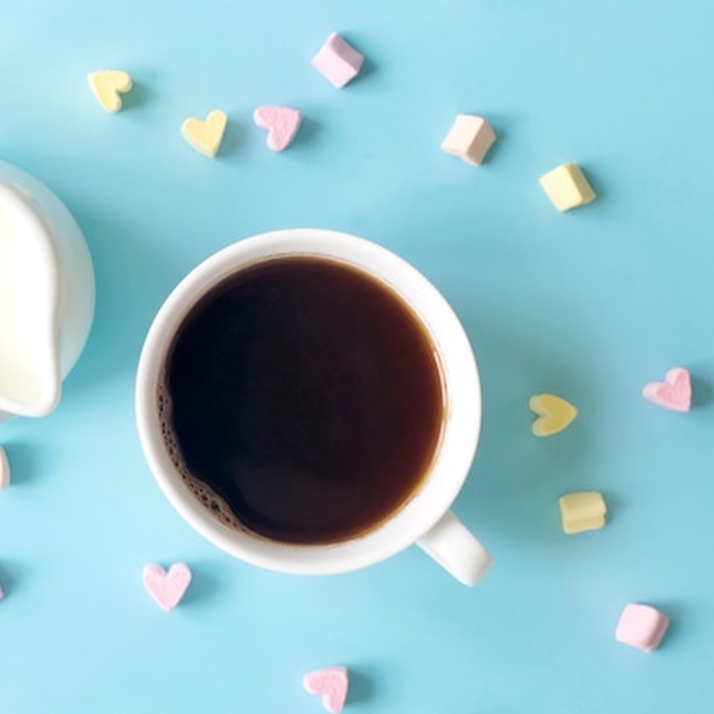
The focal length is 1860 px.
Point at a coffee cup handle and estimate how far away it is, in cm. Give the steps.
Position in the image: (456, 550)
Edge pixels: (432, 526), (485, 574)
Span in pixels = √((485 − 432)² + (574 − 526)²) = 72 px
Real span ≈ 1.8 cm
Depth = focal length × real span / span in pixels = 1860 × 1.8 / 72 = 46.5 cm
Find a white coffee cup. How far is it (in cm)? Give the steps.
Position in the image: (447, 456)
Edge pixels: (194, 271), (485, 572)
Span in pixels = √((485 − 194)² + (572 − 271)²) = 419 px
Real span ≈ 10.7 cm
Depth = focal length × real span / span in pixels = 1860 × 10.7 / 419 = 47.5 cm
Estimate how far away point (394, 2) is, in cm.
52.2
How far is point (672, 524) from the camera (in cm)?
52.6
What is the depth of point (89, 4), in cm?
52.3
